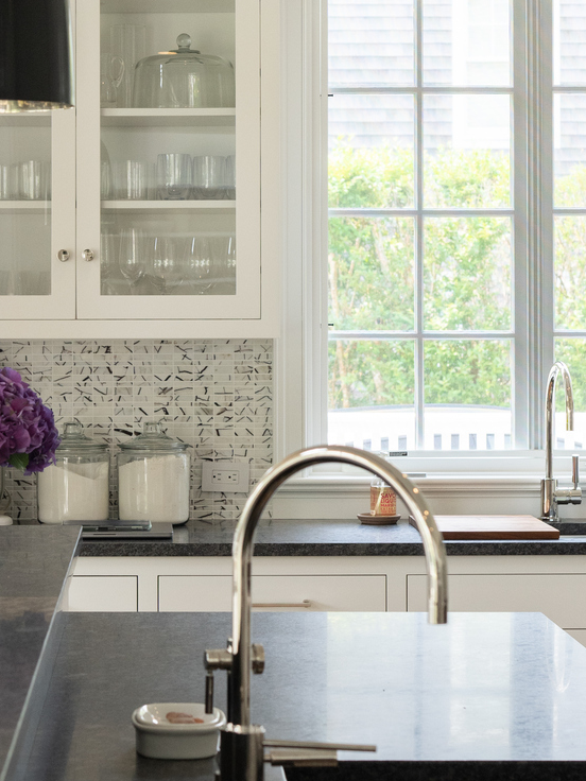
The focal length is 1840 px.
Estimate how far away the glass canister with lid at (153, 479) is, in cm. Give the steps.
Endpoints: (153, 435), (153, 521)
Actual size ≈ 20.7 cm
Size in the image = 521 − 435 = 86 px
Distance from the camera = focal length × actual size ÷ size in the image = 1840 × 20.7 ÷ 86 = 442.9 cm
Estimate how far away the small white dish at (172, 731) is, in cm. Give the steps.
Endpoints: (133, 724), (223, 726)
Actual size ≈ 10.6 cm
Size in the image = √((223 − 133)² + (726 − 724)²) = 90 px
Distance from the camera = focal length × actual size ÷ size in the image = 1840 × 10.6 ÷ 90 = 216.7 cm
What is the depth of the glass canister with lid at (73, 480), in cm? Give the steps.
Endpoints: (73, 425), (73, 520)
Actual size ≈ 22.9 cm
Size in the image = 520 − 425 = 95 px
Distance from the camera = focal length × actual size ÷ size in the image = 1840 × 22.9 ÷ 95 = 443.5 cm
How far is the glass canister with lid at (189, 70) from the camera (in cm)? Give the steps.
Endpoints: (134, 70), (234, 70)
Actual size ≈ 23.9 cm
Size in the image = 234 − 134 = 100 px
Distance from the camera = focal length × actual size ÷ size in the image = 1840 × 23.9 ÷ 100 = 439.8 cm
